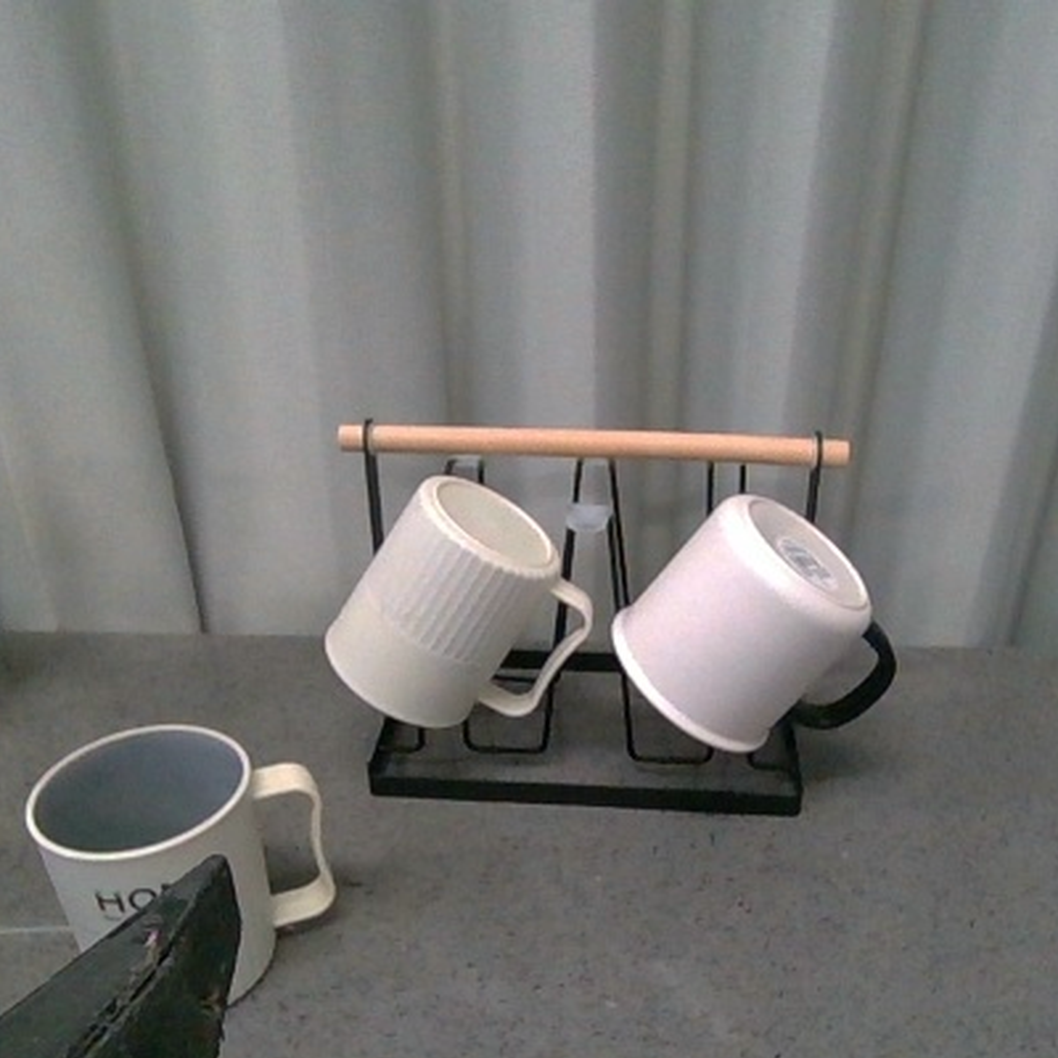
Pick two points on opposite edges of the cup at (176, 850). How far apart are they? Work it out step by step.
Actual size: about 13.3 cm
Edges: (30, 799), (330, 904)
Apparent size = sqrt((330 - 30)^2 + (904 - 799)^2) = 318 px
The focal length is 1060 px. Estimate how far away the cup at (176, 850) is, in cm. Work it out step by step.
Depth = focal length * actual size / apparent size = 1060 * 13.3 / 318 = 44.3 cm
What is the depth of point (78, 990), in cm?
7.7
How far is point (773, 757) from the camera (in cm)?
57.5
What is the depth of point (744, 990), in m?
0.44
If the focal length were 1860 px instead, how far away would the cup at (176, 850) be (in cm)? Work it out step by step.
Depth = focal length * actual size / apparent size = 1860 * 13.3 / 318 = 77.8 cm
